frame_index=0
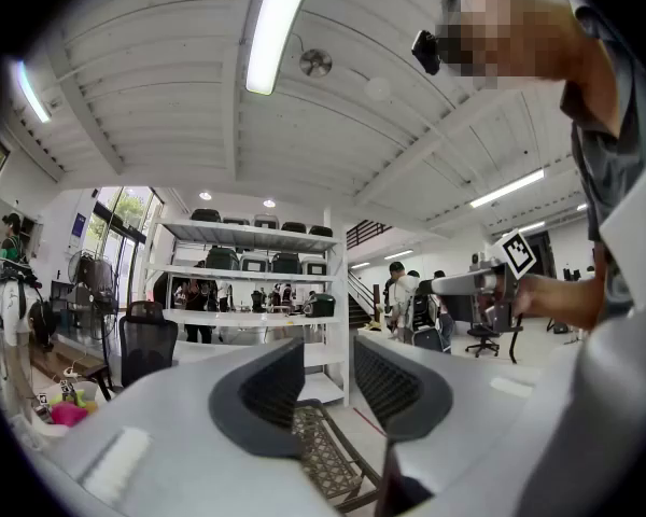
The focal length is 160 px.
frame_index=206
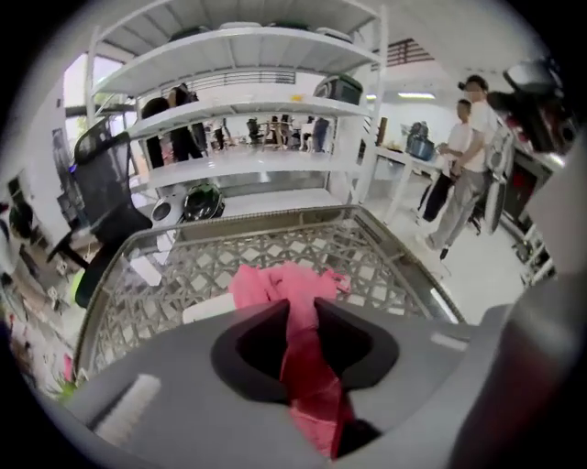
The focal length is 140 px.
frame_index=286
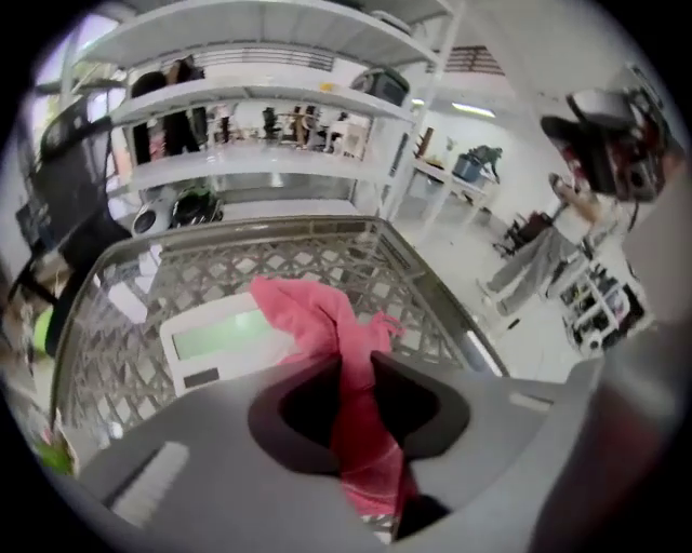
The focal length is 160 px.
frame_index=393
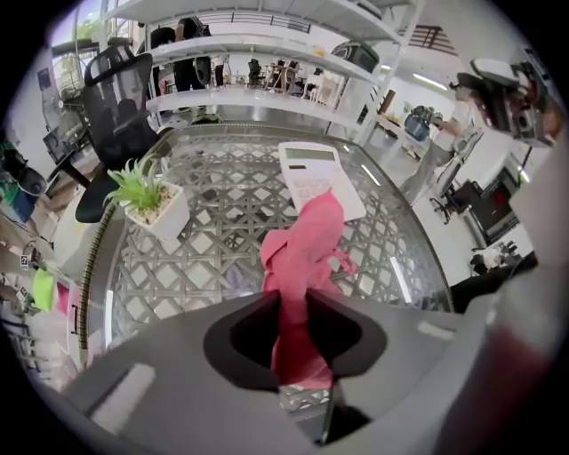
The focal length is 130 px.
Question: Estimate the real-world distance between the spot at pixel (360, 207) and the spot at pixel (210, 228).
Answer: 0.22 meters

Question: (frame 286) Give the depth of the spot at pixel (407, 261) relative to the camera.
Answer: 0.27 meters

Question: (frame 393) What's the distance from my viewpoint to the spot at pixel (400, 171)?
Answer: 2.11 meters

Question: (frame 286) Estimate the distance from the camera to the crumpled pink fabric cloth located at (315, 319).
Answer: 0.11 meters

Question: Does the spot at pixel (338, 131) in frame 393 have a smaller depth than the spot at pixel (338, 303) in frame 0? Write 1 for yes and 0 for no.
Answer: 1

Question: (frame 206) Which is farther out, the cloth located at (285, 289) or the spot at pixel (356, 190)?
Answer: The spot at pixel (356, 190)

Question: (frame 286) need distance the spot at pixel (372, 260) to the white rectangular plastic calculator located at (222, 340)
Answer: 0.22 meters

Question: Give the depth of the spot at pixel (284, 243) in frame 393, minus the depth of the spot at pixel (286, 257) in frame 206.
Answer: -0.11 meters

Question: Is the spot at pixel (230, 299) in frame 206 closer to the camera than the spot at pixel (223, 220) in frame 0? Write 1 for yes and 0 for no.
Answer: 1

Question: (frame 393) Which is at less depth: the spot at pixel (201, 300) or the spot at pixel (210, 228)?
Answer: The spot at pixel (201, 300)

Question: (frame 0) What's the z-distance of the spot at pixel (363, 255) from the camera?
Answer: 5.43 meters

